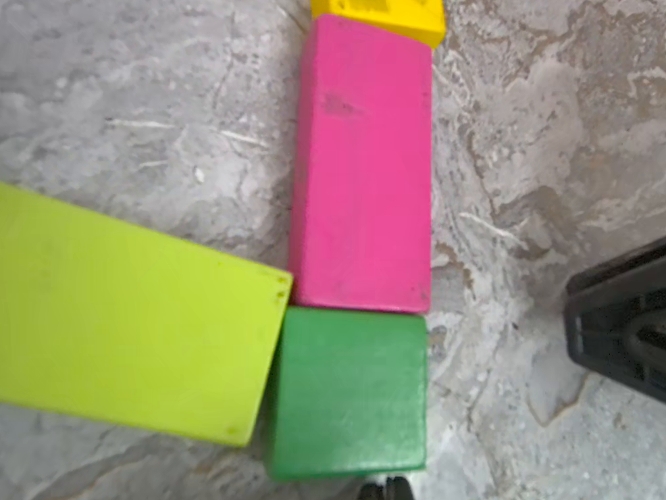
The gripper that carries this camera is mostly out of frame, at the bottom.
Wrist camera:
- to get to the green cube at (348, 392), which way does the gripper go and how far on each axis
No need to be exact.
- left 7 mm, up 26 mm and forward 2 mm
